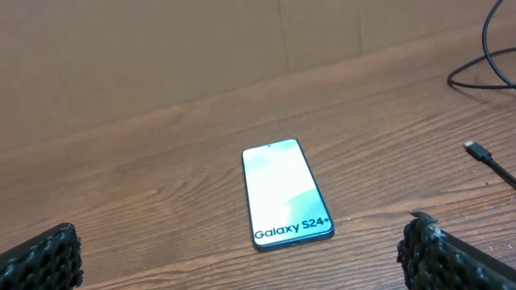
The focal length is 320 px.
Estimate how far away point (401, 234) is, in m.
0.271
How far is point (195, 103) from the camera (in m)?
0.611
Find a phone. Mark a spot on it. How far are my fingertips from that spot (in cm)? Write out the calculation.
Where the fingertips would meet: pixel (228, 240), depth ≈ 9.5 cm
Phone: pixel (291, 218), depth ≈ 30.3 cm
Forward = object depth - fingertip depth = 30.3 - 9.5 = 20.8 cm
Right of the fingertips ≈ 5.8 cm
Down from the fingertips ≈ 5.3 cm
Total distance = √(forward² + right² + down²) = √(20.8² + 5.8² + 5.3²) = 22.2 cm
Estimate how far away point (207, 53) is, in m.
0.598
